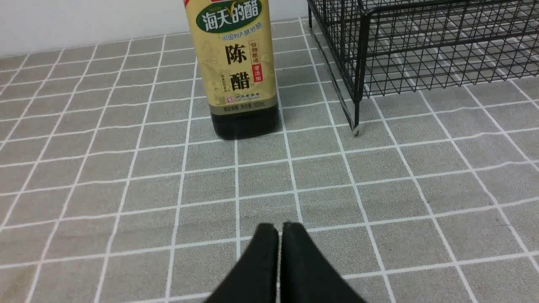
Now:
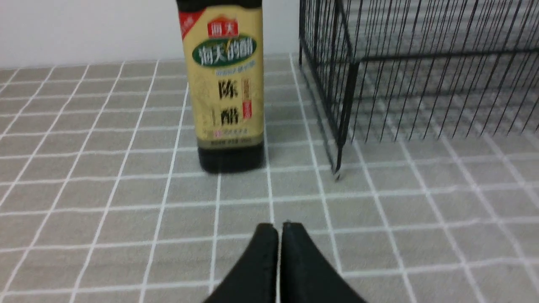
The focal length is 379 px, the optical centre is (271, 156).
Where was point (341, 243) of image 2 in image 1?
[365, 195]
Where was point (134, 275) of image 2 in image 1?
[162, 237]
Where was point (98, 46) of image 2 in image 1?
[104, 25]
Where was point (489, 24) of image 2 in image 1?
out of view
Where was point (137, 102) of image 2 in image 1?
[148, 76]
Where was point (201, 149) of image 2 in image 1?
[214, 115]
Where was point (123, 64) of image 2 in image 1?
[131, 41]
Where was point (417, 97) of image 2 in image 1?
[435, 48]
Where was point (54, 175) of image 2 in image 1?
[74, 151]
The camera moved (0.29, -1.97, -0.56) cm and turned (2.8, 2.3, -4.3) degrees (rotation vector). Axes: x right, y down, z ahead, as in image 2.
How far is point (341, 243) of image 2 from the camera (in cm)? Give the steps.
Match in image 1: (365, 195)
Lens distortion: small
With the camera's turn undone = (365, 195) rotated by (-2.8, -2.3, 4.3) degrees = (346, 220)
Shift in y = 220 − 243 = -23 px
Pixels from centre = 220 − 156 = 64 px
Depth = (focal length × move down − pixels from centre × move ahead) / shift = (379 × (-1.97) − 64 × (-0.56)) / (-23) = (-746.63 − (-35.84)) / (-23) = -710.79 / (-23) = 30.9 cm
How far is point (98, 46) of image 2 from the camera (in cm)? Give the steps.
Match in image 1: (104, 25)
Lens distortion: small
With the camera's turn undone = (104, 25) rotated by (-2.8, -2.3, 4.3) degrees = (98, 31)
Shift in y = 31 − 46 = -15 px
Pixels from centre = 31 − 156 = -125 px
Depth = (focal length × move down − pixels from centre × move ahead) / shift = (379 × (-1.97) − (-125) × (-0.56)) / (-15) = (-746.63 − 70) / (-15) = -816.63 / (-15) = 54.4 cm
